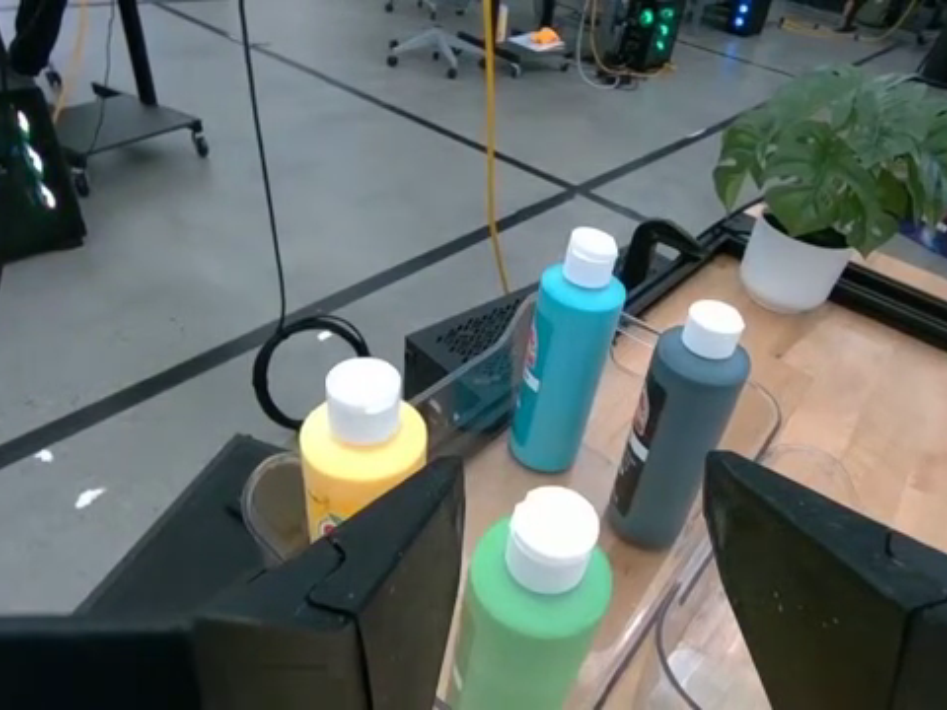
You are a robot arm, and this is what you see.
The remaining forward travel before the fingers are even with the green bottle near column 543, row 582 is 66 mm.
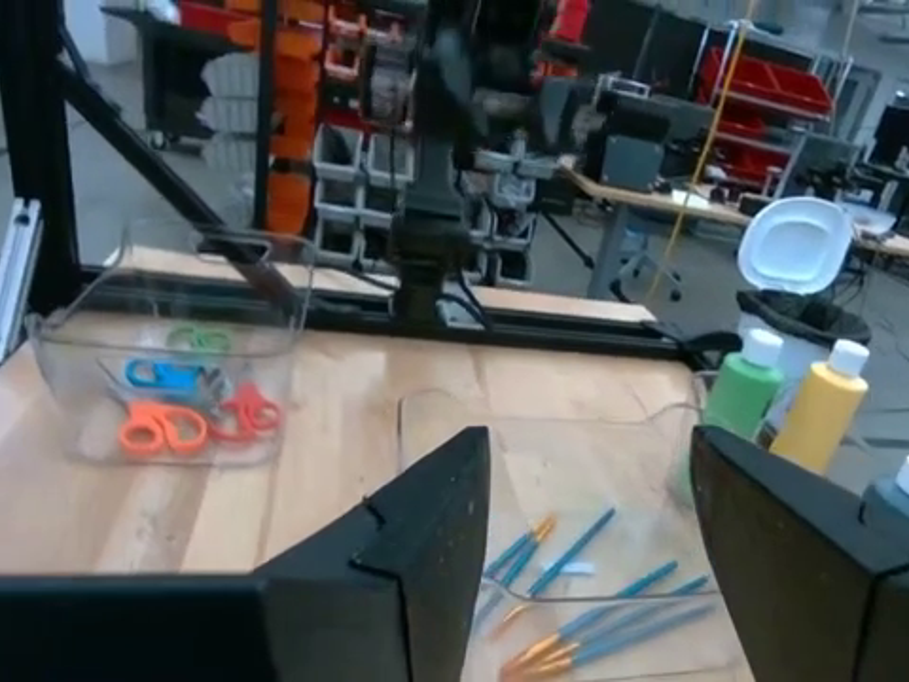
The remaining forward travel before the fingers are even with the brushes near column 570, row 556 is 279 mm.
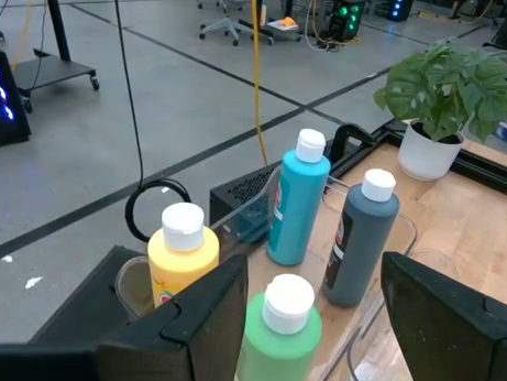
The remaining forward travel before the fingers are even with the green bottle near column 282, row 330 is 69 mm.
